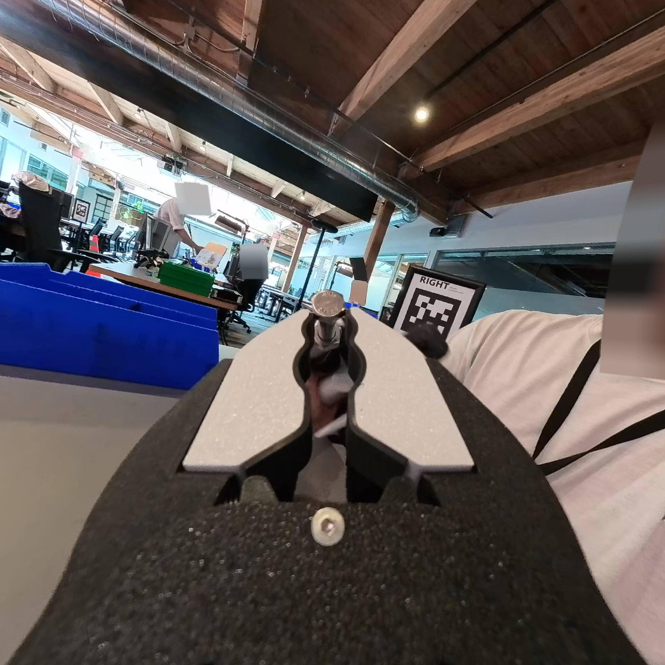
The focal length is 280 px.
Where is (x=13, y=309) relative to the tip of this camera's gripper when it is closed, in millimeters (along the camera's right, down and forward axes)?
(-361, -17, 173)

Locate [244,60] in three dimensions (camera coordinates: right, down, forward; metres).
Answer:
(-0.937, -2.890, 2.967)

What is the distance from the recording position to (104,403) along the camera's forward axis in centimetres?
32.5

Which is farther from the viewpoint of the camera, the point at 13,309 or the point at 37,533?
the point at 13,309

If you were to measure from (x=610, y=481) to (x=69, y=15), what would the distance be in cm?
469.1

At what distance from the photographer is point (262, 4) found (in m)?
2.279

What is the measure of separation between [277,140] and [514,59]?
2.704 metres

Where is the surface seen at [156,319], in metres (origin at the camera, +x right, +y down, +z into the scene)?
(-0.234, -0.017, 0.370)

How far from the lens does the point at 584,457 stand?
0.324 meters

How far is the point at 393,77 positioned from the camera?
8.457 ft

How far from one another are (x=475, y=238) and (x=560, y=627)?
16.347 ft

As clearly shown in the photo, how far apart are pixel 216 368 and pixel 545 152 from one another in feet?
14.739

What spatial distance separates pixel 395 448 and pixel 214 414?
0.155ft

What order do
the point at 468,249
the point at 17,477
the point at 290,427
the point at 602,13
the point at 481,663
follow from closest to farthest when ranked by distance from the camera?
1. the point at 481,663
2. the point at 290,427
3. the point at 17,477
4. the point at 602,13
5. the point at 468,249

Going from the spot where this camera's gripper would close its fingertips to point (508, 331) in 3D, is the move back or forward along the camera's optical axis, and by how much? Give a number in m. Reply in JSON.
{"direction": "forward", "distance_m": 0.304}

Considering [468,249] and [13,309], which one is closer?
[13,309]

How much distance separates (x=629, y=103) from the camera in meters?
2.387

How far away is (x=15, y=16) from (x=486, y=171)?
17.983 feet

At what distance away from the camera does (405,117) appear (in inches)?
133.00

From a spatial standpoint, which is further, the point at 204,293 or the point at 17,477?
the point at 204,293

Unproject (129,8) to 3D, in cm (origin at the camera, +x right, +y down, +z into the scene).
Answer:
(-205.4, -327.1, 281.6)

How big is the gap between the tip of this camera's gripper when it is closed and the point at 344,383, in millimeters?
128

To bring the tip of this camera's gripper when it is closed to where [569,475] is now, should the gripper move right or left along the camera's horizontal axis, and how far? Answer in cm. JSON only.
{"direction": "right", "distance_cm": 28.1}

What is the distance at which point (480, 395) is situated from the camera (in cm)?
43.5

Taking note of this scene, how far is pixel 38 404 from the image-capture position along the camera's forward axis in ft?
0.945

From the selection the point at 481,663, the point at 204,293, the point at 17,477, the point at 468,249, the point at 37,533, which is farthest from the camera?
the point at 468,249

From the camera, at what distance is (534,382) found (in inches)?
15.15
